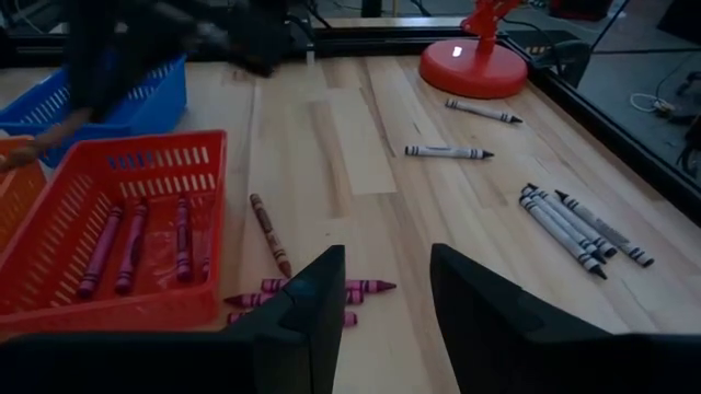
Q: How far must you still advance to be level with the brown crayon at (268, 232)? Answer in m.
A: 0.158 metres.
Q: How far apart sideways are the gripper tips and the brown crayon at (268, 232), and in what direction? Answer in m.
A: Left: 0.079 metres.
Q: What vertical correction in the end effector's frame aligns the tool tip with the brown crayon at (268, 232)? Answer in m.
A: Down: 0.068 metres.
